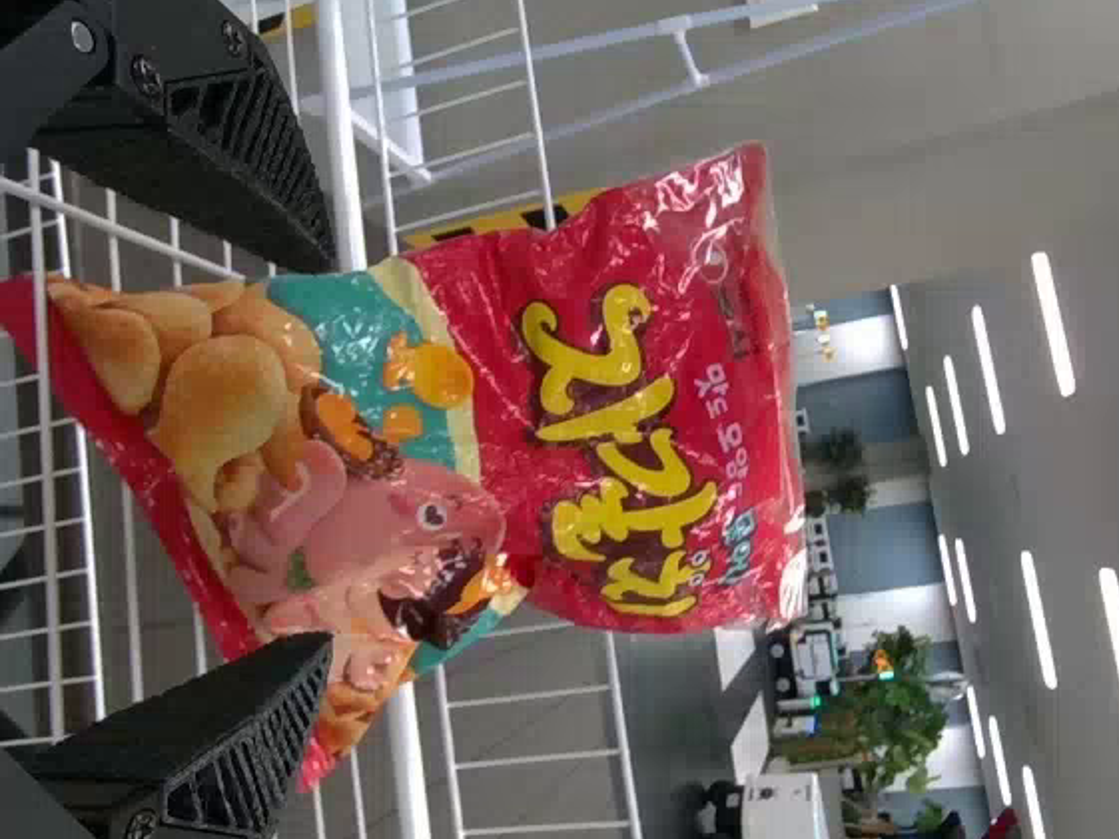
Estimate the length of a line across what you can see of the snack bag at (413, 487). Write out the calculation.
Physical span ≈ 19.6 cm
Edges: (160, 536), (791, 415)
Span in the image = √((791 - 160)² + (536 - 415)²) = 642 px
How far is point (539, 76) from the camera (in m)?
1.507
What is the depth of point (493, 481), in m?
0.228
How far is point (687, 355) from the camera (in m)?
0.244
